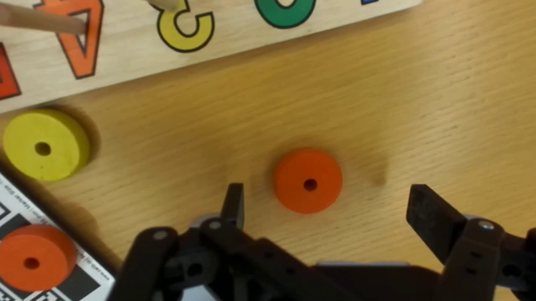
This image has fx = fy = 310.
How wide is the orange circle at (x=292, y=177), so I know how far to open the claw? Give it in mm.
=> 37
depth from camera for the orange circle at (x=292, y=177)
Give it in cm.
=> 16.0
